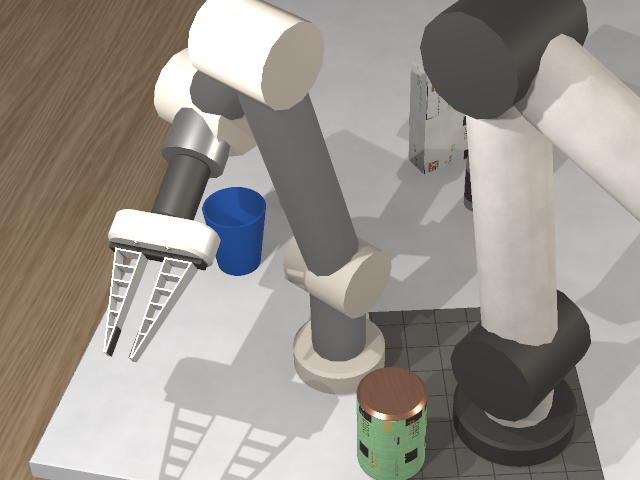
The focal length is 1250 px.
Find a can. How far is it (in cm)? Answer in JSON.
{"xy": [391, 423], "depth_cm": 127.8}
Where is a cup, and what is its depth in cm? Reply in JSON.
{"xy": [237, 240], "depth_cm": 154.8}
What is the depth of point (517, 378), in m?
1.268
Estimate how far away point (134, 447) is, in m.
1.394
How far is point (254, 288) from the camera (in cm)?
158.1
